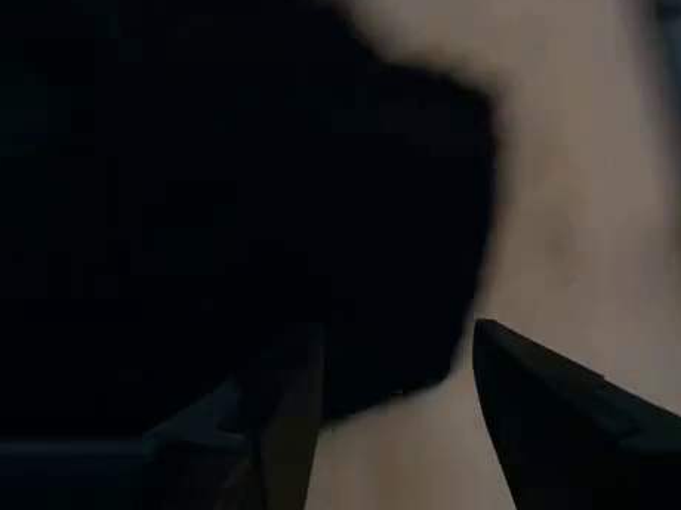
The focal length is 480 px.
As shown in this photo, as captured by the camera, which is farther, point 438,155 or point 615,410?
point 438,155

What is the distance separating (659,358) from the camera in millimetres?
199

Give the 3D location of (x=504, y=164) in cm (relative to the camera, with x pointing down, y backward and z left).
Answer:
(-4.3, -22.6, -7.8)

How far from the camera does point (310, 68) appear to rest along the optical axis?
0.23 m

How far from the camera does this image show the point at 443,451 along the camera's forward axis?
179 mm

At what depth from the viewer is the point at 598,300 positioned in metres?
0.21

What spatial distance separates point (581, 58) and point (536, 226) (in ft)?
0.36

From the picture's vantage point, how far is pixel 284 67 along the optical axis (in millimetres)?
224

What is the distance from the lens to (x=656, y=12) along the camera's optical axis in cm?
27.4

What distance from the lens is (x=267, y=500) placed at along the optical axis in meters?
0.06

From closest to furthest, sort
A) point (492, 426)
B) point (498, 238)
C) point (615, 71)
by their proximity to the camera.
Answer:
point (492, 426), point (498, 238), point (615, 71)

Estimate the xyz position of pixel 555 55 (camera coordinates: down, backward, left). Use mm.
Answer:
(-108, -255, -117)

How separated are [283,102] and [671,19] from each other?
0.24 m

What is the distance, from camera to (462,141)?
226 millimetres

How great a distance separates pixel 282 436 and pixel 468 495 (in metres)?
0.13

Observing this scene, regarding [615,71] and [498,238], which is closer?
[498,238]

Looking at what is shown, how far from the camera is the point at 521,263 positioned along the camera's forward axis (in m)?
0.21

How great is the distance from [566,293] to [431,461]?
9.4cm

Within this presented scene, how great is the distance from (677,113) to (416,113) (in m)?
0.15

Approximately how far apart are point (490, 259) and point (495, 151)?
0.06m

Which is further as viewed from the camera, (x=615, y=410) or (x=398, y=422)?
(x=398, y=422)

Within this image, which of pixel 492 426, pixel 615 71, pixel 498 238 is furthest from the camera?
pixel 615 71

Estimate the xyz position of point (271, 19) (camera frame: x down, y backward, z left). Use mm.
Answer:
(-114, -234, 33)
